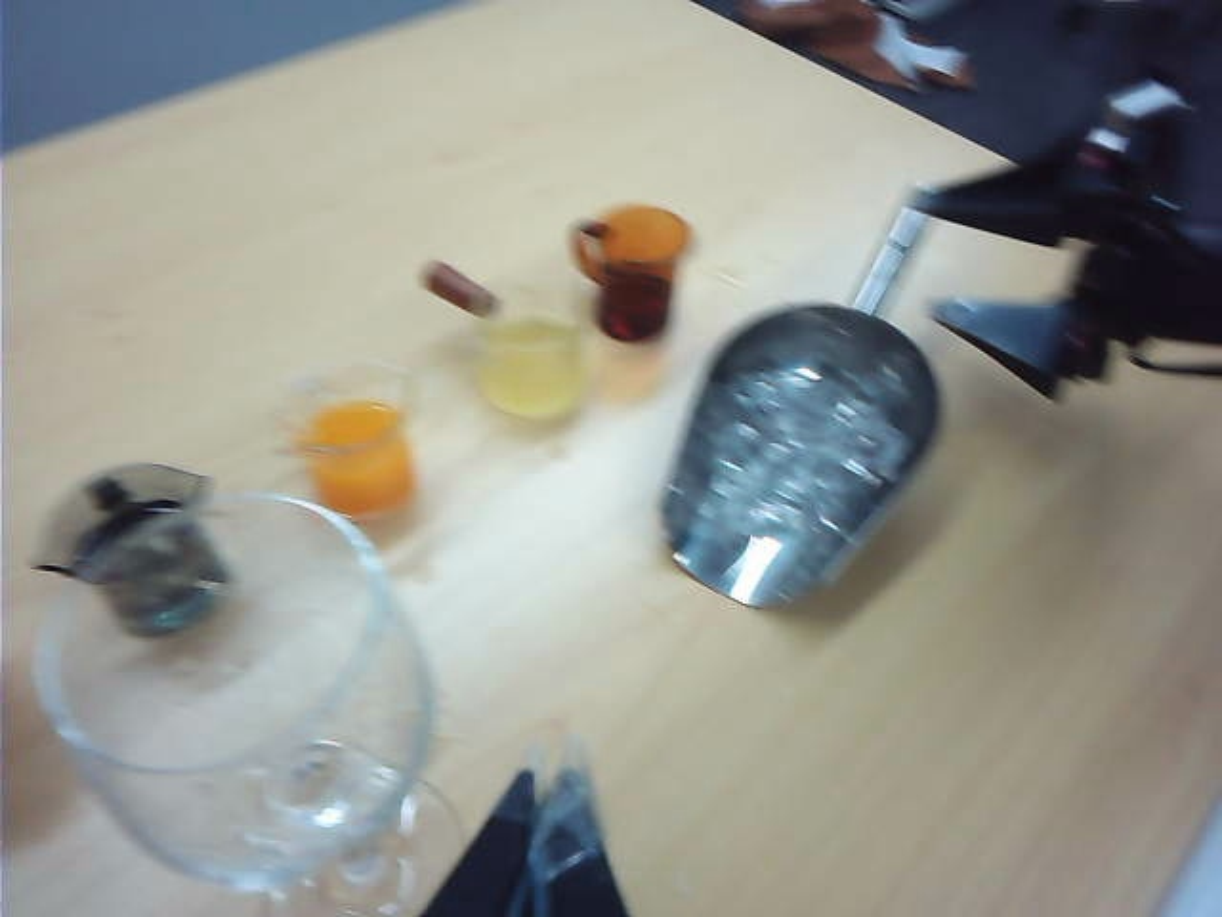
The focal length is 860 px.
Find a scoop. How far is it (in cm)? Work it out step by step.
Location: (812, 425)
Edge pixels: (726, 344), (916, 465)
Size in pixels = √((916 − 726)² + (465 − 344)²) = 225 px
Real size ≈ 11.7 cm
Depth = focal length × real size ÷ size in pixels = 860 × 11.7 ÷ 225 = 44.7 cm
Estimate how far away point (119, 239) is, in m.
0.56
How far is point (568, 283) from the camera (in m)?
0.56
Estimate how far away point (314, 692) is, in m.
0.38
